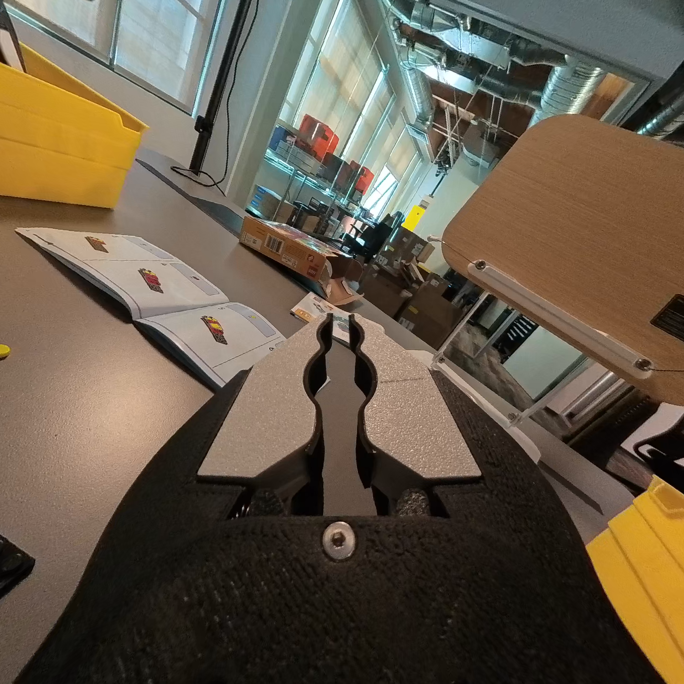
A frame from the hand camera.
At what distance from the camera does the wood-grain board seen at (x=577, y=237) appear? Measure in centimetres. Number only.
33.9
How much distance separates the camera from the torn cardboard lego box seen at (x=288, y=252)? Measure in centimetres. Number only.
45.8
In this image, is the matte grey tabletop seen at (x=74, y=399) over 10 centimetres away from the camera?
Yes
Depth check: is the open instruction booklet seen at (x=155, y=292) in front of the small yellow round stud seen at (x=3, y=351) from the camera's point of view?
No
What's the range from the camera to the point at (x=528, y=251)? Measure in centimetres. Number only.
35.6
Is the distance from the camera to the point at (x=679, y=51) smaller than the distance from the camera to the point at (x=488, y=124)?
Yes
